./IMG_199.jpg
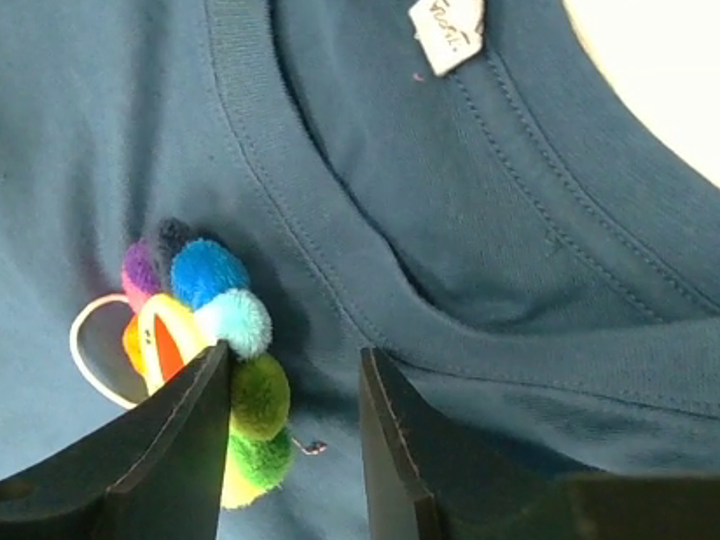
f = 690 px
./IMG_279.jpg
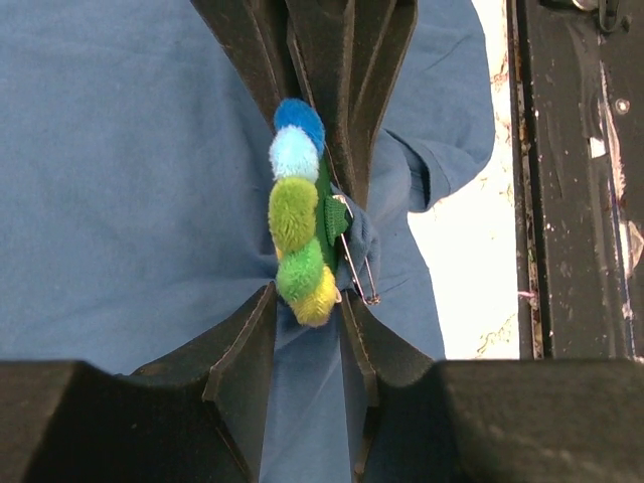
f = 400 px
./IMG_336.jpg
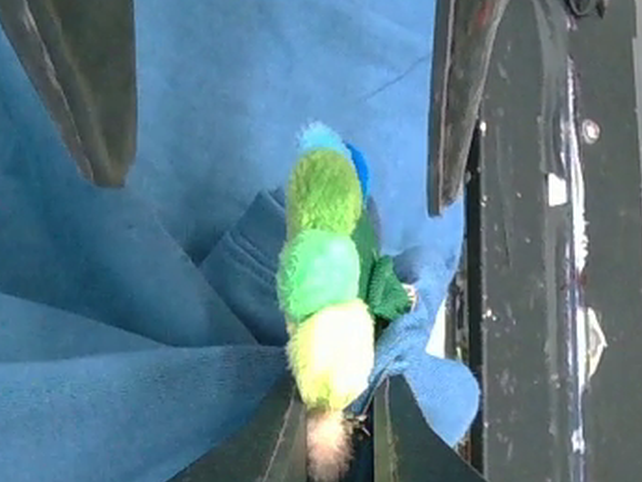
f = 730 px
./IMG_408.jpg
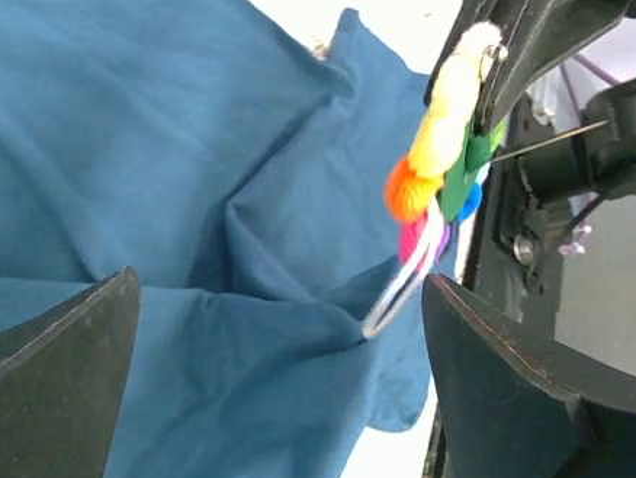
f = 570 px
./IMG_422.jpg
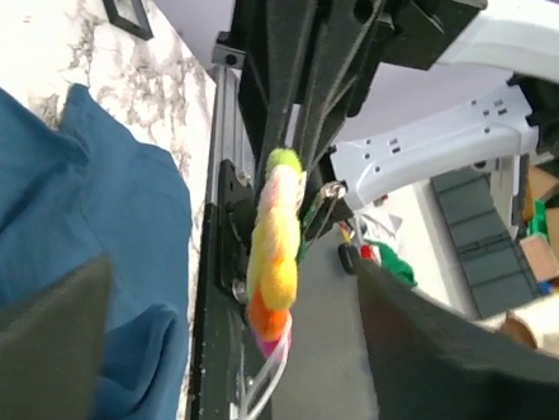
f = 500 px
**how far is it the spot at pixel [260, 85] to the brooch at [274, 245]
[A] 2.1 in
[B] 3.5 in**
[B]

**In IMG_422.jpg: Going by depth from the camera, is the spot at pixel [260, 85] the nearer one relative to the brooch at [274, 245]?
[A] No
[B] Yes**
[A]

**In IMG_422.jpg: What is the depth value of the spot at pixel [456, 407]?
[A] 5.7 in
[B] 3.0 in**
[B]

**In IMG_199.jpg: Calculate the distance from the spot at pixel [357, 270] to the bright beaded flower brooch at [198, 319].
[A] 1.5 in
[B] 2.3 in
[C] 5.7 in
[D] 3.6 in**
[A]

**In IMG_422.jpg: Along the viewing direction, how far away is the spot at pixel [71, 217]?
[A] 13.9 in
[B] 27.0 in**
[A]

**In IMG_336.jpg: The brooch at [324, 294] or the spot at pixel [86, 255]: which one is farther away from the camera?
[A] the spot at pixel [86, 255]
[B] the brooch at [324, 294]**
[A]

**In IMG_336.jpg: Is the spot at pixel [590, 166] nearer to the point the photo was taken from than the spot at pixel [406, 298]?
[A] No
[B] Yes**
[A]

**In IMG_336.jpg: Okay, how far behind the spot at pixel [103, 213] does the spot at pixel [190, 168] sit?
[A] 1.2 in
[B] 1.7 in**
[B]

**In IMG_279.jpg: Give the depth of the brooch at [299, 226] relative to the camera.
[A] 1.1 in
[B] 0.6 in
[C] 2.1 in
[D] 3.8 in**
[D]

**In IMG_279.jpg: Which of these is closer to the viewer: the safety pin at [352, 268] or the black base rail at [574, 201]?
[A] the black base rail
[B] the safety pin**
[B]

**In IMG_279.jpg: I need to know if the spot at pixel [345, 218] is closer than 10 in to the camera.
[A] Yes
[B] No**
[A]

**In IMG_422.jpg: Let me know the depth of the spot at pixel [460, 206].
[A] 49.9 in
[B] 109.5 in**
[B]

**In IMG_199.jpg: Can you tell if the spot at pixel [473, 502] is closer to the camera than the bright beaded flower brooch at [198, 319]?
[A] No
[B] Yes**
[B]

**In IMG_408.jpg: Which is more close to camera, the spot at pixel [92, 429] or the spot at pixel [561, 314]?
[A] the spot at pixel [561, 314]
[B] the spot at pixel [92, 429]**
[B]

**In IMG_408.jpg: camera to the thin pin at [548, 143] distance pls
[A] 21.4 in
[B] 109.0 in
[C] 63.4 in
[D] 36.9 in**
[A]

